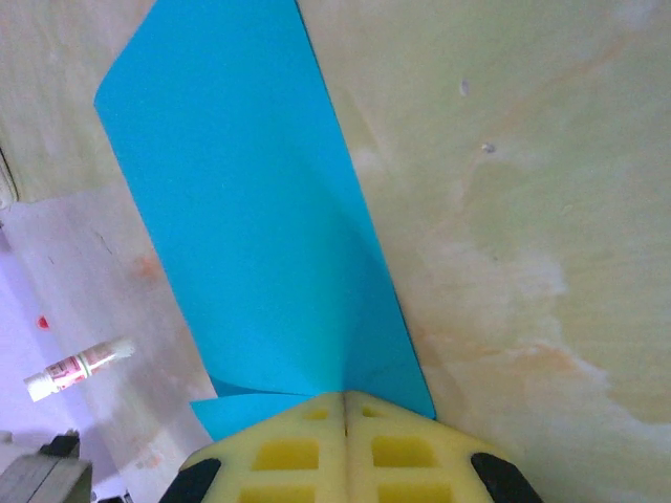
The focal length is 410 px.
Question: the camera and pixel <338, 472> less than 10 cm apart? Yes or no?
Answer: yes

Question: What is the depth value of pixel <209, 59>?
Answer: 8.5 cm

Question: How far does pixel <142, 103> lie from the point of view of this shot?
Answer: 11.3 cm

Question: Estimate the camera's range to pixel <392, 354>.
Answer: 7.8 cm

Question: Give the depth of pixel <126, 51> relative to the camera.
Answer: 10.8 cm

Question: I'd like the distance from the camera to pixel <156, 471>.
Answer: 33.5 cm

